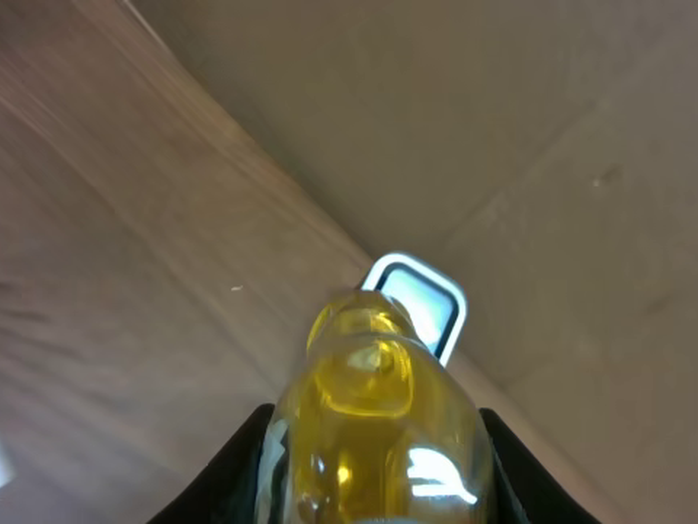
<question>Along the viewing direction, how far away is the spot at pixel x=544, y=472, in cm? Format: JSON</question>
<answer>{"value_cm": 6.6}</answer>
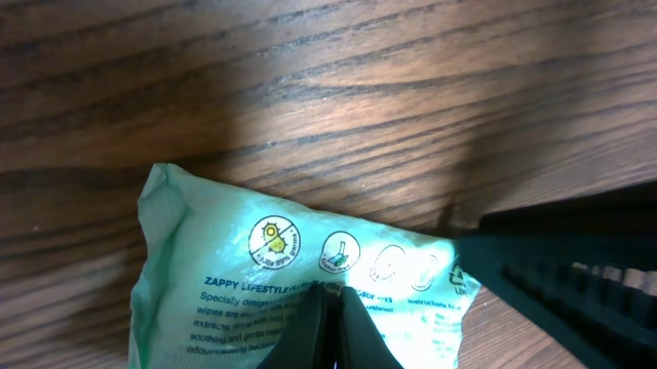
<question>Along the viewing direction, how far away is the spot at pixel x=353, y=276, in cm? Format: JSON</question>
<answer>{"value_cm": 10.0}</answer>
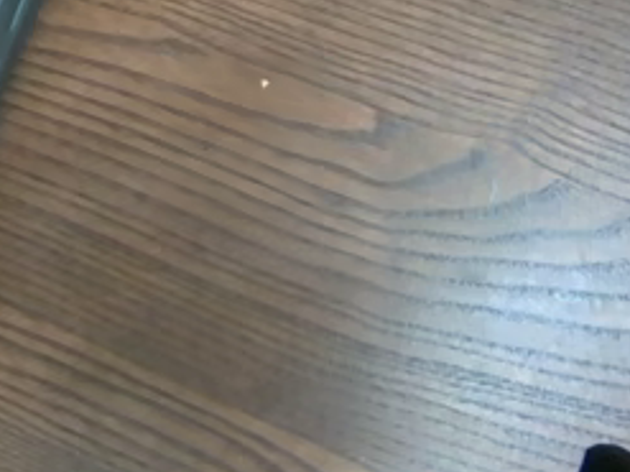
<question>Along the viewing direction, how far away is the spot at pixel x=167, y=335, in cm? Format: JSON</question>
<answer>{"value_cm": 31.3}</answer>
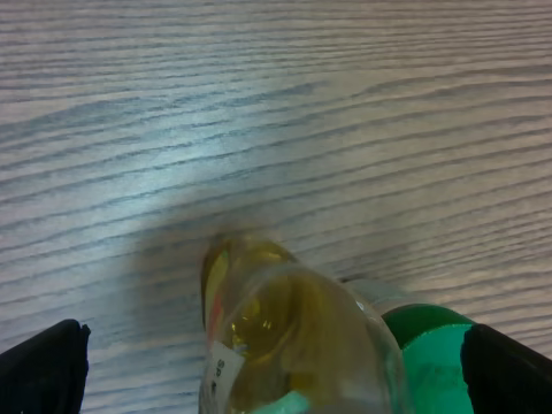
<question>Along the viewing direction, how far away is the spot at pixel x=267, y=174, in cm? Format: JSON</question>
<answer>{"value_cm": 19.8}</answer>
